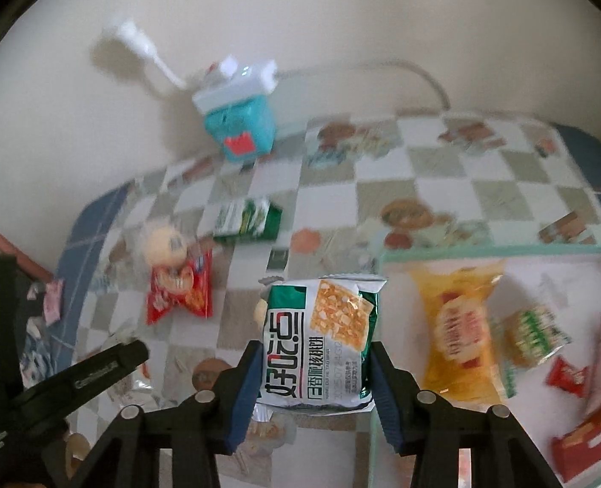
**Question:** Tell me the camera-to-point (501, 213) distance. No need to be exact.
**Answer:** 8 inches

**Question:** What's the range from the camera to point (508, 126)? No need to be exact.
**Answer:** 11 inches

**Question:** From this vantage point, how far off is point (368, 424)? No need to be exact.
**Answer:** 6 inches

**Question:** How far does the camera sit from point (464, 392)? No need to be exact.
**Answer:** 5 inches

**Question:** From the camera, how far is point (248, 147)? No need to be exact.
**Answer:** 14 inches

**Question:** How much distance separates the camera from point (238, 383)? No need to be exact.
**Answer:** 3 inches

